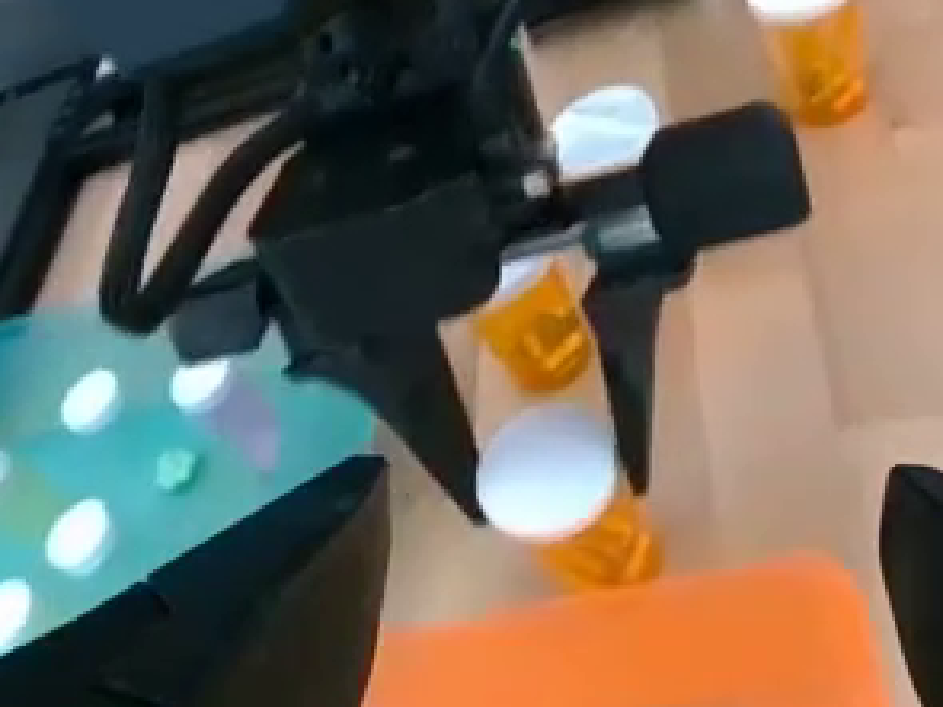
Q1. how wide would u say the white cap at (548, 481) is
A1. Approximately 4.3cm.

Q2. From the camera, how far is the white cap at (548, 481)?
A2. Approximately 31.0cm.

